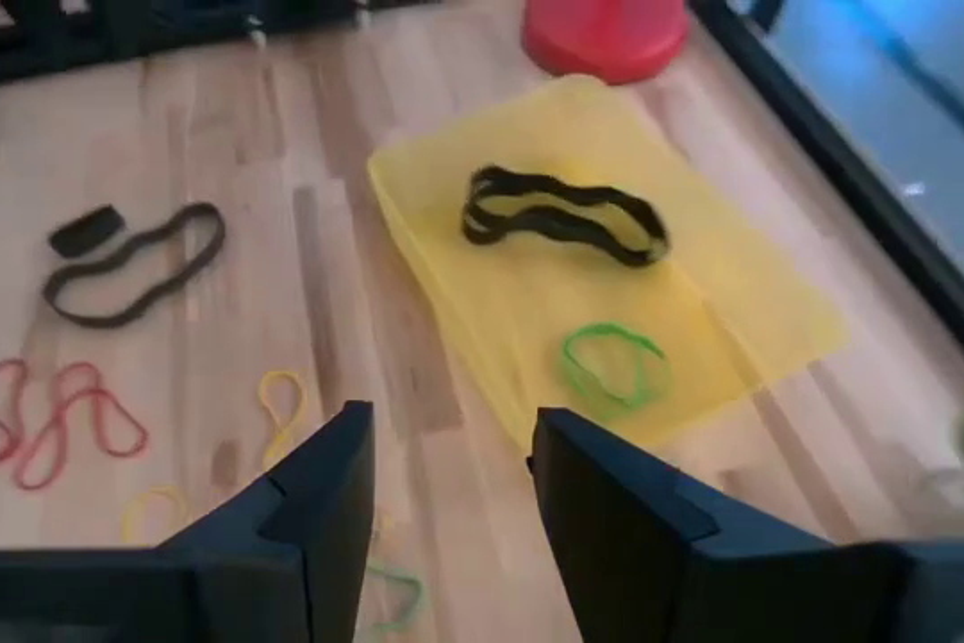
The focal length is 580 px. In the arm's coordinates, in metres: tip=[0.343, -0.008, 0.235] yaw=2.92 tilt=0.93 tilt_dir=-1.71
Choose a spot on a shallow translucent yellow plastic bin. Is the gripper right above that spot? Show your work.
Shallow translucent yellow plastic bin: pixel (738, 320)
Where the gripper would land: (471, 597)
Error right in the picture ~ 0.183 m
Error up in the picture ~ 0.162 m
Picture right, in the arm's axes = (cos(yaw), sin(yaw)) = (cos(2.92), sin(2.92)) = (-0.976, 0.220)
Picture up, in the arm's axes = (-sin(yaw), cos(yaw)) = (-0.220, -0.976)
Move = error right * picture right + error up * picture up = 0.183 * (-0.976, 0.220) + 0.162 * (-0.220, -0.976) = (-0.214, -0.118) m
New position = tip + move = (0.343, -0.008) + (-0.214, -0.118) = (0.129, -0.126) m
Distance to move = sqrt((-0.214)**2 + (-0.118)**2) = 0.244 m
Lined up (within 0.02 m)? 0.244 >= 0.02, so no
